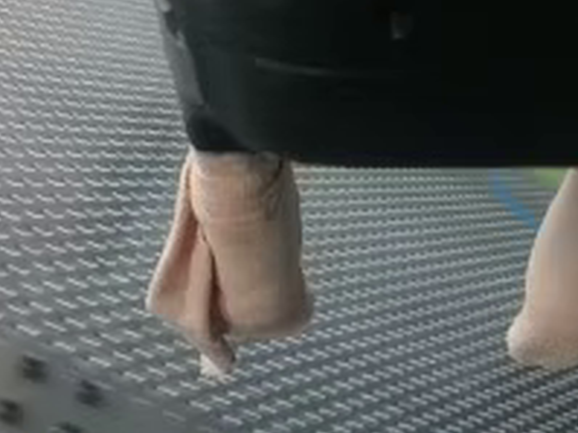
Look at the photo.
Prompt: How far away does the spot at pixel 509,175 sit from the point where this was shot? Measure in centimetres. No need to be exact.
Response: The spot at pixel 509,175 lies at roughly 103 cm from the camera.

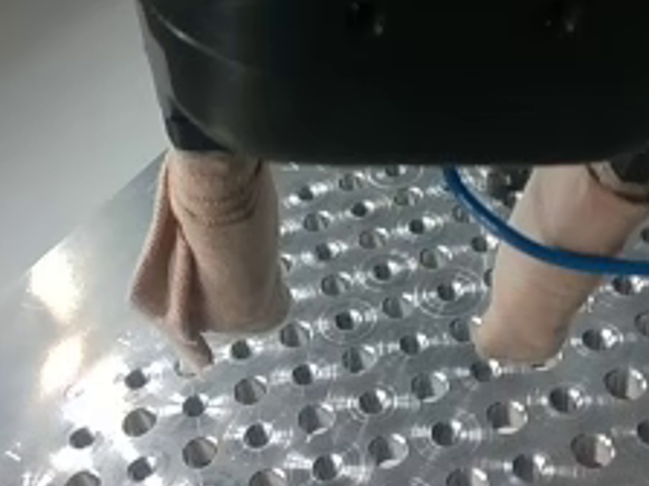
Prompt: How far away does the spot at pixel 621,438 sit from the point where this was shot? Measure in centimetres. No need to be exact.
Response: The spot at pixel 621,438 lies at roughly 19 cm from the camera.

